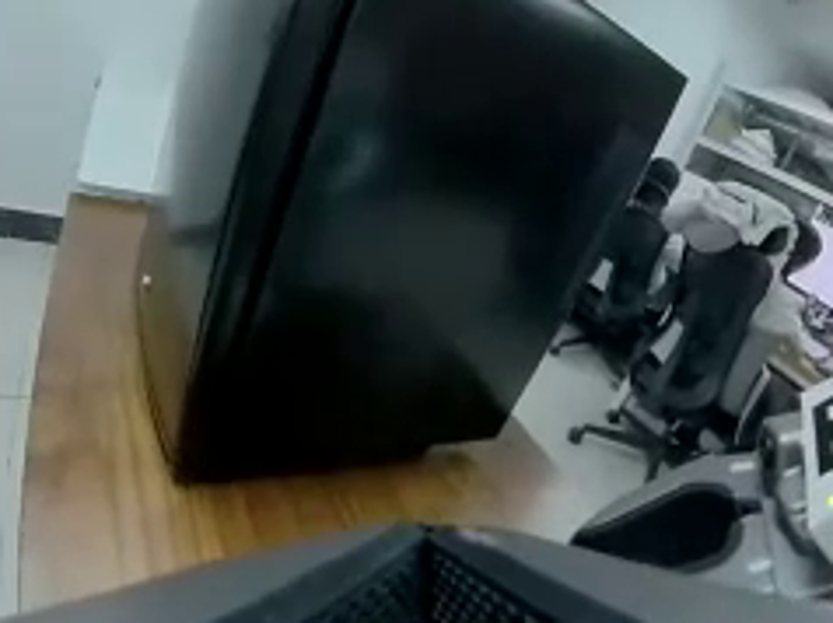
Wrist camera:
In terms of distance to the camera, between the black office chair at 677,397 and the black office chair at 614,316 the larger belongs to the black office chair at 614,316.
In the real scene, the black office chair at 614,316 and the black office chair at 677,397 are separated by 90 centimetres, point to point.
